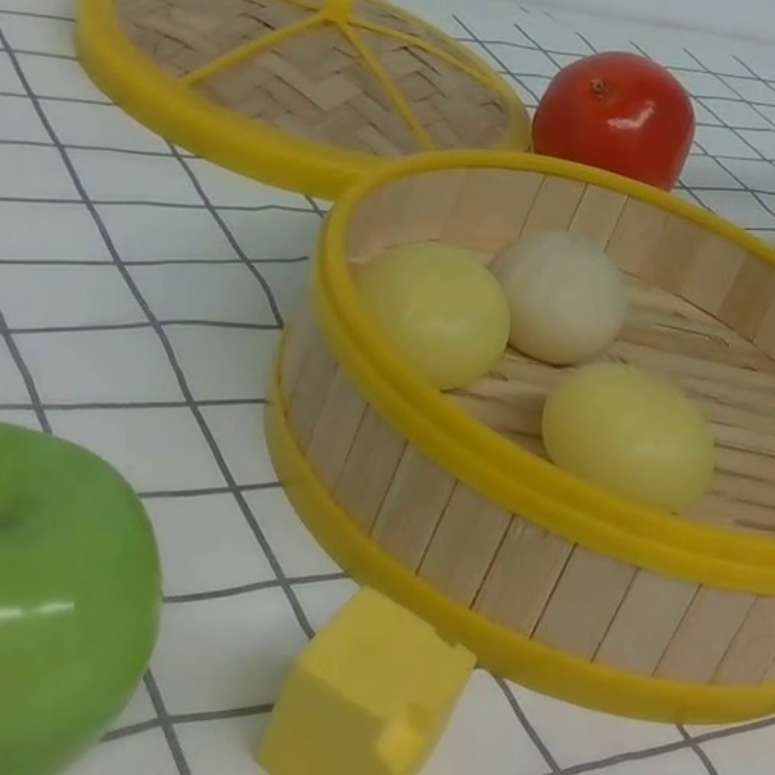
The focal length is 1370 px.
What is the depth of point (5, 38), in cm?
58.6
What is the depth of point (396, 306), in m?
0.420
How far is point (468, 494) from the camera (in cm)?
36.8
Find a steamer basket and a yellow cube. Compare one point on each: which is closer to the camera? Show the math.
Steamer basket: at (685, 615), depth: about 37.0 cm
Yellow cube: at (373, 684), depth: about 32.0 cm
Compare the depths: 32.0 < 37.0
Answer: yellow cube
